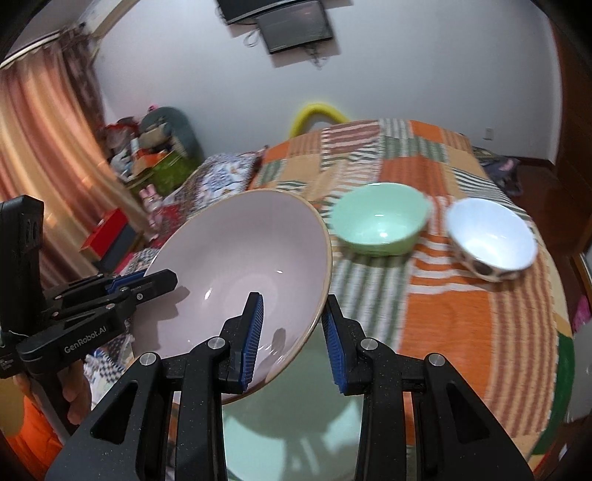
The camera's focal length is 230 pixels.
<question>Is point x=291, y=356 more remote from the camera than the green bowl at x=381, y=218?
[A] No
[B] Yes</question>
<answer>A</answer>
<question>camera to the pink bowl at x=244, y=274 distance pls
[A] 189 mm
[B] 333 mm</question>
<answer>A</answer>
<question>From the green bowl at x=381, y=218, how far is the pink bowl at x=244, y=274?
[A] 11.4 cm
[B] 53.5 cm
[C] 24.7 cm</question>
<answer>C</answer>
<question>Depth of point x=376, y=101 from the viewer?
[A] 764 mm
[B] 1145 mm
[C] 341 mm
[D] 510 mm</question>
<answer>B</answer>
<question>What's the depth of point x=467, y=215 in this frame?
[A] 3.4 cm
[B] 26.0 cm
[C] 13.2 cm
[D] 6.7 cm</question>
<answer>B</answer>
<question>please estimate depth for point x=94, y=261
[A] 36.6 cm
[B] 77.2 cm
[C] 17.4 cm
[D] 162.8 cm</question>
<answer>B</answer>
